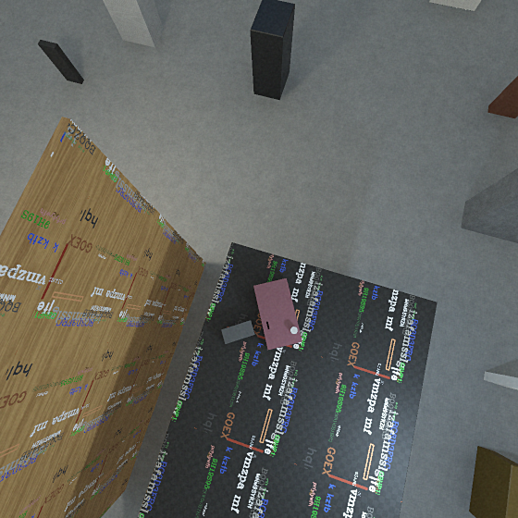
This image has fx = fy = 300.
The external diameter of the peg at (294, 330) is 23 mm.
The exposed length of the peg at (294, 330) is 14 mm.
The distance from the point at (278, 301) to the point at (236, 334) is 184 mm.
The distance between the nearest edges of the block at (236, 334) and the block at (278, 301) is 32 mm.
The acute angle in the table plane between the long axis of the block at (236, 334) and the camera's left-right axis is 18 degrees.
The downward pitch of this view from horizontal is 77 degrees.
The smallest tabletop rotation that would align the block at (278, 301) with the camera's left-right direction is 77 degrees.
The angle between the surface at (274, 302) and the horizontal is 0 degrees.
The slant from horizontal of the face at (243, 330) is 0 degrees.
